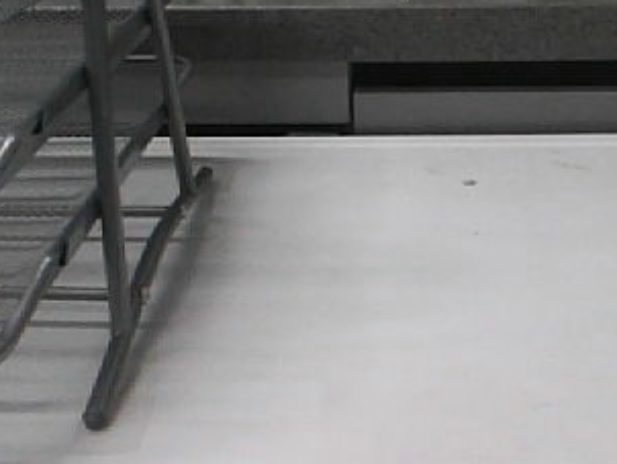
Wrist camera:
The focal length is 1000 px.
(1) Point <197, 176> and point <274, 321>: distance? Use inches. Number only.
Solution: 7.2
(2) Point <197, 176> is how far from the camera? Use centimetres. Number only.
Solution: 66.4
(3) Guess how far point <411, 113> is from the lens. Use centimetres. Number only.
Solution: 73.8
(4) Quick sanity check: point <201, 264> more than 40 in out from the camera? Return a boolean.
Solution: false
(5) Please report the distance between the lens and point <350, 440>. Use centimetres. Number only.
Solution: 42.1
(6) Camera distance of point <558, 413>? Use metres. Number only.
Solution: 0.431
